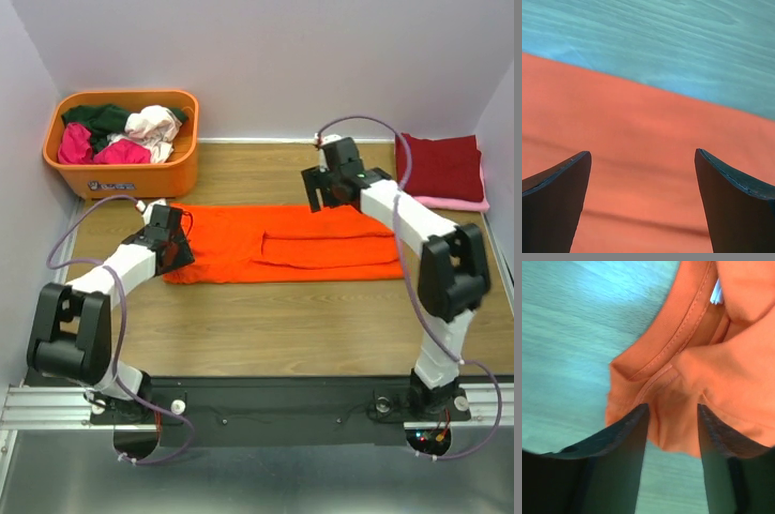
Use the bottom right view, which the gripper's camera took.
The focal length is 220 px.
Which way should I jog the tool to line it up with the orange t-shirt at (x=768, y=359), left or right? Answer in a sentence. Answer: I'd say right.
